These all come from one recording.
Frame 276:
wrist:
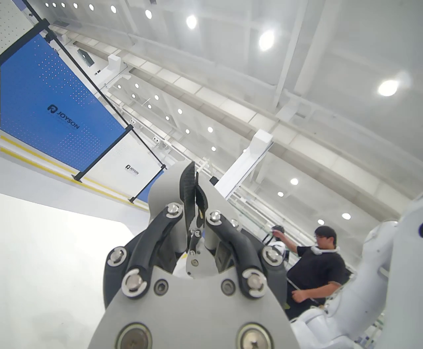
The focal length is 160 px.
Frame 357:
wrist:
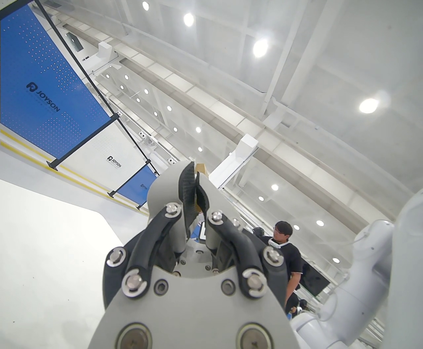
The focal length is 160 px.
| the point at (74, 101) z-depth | 1.77 m. |
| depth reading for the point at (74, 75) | 1.61 m. |
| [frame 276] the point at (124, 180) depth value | 3.05 m. |
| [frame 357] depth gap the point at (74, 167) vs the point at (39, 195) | 1.91 m. |
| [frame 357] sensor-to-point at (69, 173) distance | 2.31 m. |
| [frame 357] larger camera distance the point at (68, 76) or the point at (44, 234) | The point at (68, 76). |
